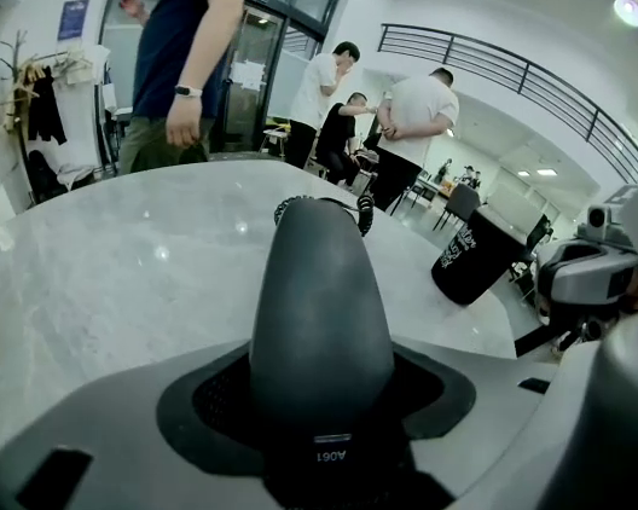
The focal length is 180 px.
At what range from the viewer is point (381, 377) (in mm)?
82

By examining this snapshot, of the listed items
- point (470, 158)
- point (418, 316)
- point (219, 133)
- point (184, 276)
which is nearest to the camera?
point (184, 276)

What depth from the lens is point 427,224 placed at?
2.680 m

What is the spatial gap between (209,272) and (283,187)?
0.252 metres

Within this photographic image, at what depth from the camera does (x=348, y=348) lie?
3.35 inches

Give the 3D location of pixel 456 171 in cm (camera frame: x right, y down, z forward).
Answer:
(387.7, -235.3, 417.2)

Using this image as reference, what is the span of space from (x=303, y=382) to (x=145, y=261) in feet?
0.613

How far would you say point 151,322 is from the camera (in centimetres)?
10.8

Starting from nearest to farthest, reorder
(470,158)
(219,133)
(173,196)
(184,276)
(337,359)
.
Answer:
(337,359)
(184,276)
(173,196)
(219,133)
(470,158)

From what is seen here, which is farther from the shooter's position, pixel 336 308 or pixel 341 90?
pixel 341 90

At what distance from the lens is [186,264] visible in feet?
0.517

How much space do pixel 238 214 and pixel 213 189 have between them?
9.5cm

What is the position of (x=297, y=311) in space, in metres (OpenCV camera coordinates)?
(-0.011, 0.029, 0.092)

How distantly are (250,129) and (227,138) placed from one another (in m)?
0.442

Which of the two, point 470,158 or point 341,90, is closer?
point 341,90

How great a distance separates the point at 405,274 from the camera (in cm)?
23.6

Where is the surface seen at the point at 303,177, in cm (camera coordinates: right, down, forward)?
(-3.9, -20.4, 45.2)

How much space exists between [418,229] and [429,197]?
83.5cm

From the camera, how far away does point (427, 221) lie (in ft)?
9.121

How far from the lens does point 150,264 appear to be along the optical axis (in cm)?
14.2

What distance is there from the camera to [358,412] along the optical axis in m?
0.075

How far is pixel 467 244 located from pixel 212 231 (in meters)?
0.307

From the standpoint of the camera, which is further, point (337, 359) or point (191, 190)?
point (191, 190)
